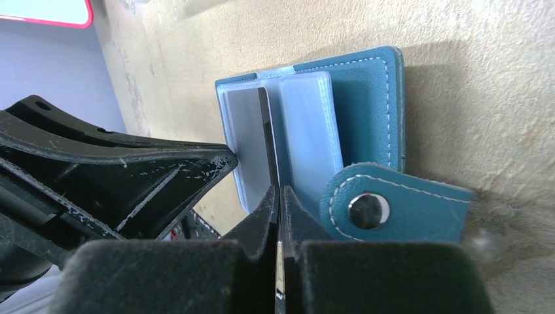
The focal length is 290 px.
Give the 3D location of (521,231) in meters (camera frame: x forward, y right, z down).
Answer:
(0.084, 0.071, 0.021)

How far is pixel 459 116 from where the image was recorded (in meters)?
0.088

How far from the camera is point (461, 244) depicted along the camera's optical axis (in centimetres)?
10.0

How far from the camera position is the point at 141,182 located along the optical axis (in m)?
0.162

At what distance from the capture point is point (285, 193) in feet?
0.422

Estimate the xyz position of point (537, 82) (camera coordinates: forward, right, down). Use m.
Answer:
(0.071, 0.064, -0.020)

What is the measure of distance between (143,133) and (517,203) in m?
0.514

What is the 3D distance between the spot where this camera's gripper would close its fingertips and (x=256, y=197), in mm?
39

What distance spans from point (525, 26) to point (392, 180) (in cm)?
5.0

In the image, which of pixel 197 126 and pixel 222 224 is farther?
pixel 222 224

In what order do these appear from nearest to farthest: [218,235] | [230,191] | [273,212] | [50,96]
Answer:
[273,212] < [230,191] < [218,235] < [50,96]

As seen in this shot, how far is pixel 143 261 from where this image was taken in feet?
0.107

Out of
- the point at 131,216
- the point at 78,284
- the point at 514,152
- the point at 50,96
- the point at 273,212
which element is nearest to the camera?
the point at 78,284

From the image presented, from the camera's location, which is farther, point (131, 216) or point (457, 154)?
point (131, 216)

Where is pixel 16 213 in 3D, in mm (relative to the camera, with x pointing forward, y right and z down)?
(135, -128, 25)

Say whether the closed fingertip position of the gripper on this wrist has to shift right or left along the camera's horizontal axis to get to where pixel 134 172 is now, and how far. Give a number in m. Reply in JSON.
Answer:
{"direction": "left", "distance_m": 0.082}

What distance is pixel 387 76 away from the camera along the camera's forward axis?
0.290ft

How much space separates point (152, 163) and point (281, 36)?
0.098 m

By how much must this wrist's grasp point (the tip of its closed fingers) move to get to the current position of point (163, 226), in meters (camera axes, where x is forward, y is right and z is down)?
(0.024, -0.072, 0.024)

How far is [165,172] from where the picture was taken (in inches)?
6.52

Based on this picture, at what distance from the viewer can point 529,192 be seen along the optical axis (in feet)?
0.260

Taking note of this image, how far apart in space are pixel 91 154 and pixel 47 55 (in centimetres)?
59.9

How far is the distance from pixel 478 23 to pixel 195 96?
218mm

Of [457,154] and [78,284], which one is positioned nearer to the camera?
[78,284]

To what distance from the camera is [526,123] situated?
0.075 meters

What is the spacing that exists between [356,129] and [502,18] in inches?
1.97

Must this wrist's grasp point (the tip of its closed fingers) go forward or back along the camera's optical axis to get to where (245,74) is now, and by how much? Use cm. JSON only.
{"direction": "forward", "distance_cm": 1.8}
